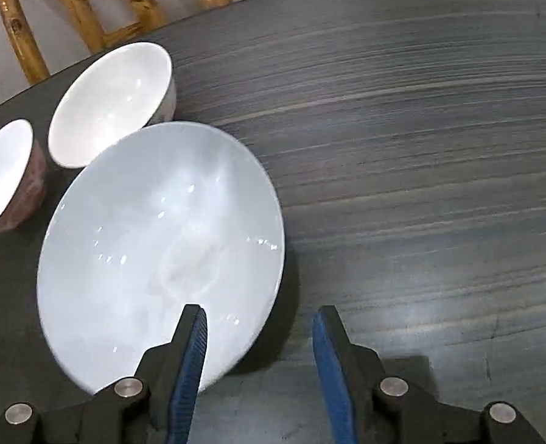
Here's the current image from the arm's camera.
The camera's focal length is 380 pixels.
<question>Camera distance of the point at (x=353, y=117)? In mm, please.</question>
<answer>Approximately 238 millimeters</answer>
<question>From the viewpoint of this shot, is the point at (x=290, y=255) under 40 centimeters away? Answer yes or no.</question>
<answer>Yes</answer>
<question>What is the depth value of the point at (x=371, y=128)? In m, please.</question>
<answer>Approximately 0.231 meters</answer>
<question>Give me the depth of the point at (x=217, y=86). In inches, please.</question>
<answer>Approximately 11.2 inches</answer>
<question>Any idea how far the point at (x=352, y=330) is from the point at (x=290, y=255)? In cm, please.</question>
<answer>Approximately 5.6 centimeters</answer>
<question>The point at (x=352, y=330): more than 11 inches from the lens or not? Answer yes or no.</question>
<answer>No</answer>
